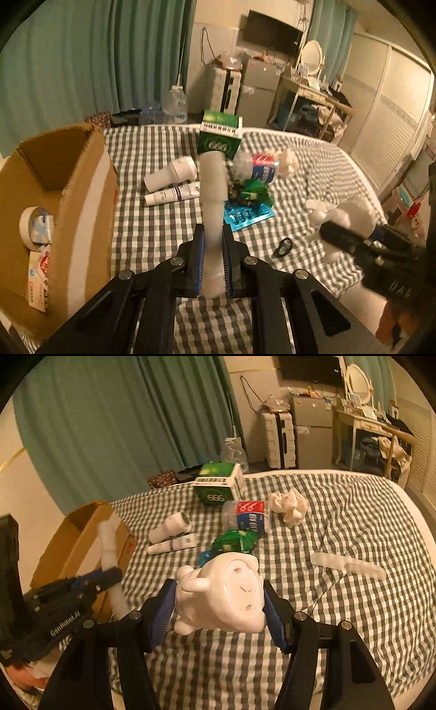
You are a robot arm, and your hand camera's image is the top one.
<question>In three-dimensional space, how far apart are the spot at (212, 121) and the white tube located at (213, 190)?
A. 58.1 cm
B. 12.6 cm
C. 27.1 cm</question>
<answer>C.</answer>
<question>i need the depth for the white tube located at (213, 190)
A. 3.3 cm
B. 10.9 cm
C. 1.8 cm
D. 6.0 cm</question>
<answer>B.</answer>
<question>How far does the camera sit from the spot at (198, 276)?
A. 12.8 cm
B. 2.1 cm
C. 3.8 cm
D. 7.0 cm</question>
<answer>D.</answer>
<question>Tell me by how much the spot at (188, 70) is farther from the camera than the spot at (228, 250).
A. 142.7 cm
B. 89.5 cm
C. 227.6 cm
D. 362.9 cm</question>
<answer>A.</answer>
